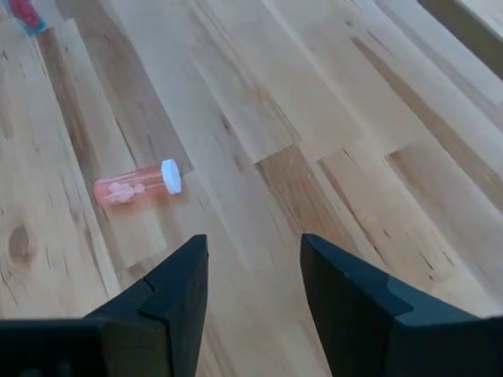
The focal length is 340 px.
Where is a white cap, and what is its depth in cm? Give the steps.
Pixel: (170, 168)
Opposite edges: (167, 159), (175, 193)
Apparent size = √((175 - 167)² + (193 - 159)²) = 35 px
True size ≈ 2.6 cm
Depth = focal length · true size / apparent size = 340 · 2.6 / 35 = 25.3 cm
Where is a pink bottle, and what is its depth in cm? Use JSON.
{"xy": [153, 180], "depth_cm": 27.9}
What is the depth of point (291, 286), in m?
0.237
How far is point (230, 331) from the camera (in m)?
0.231
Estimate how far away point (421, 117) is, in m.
0.275
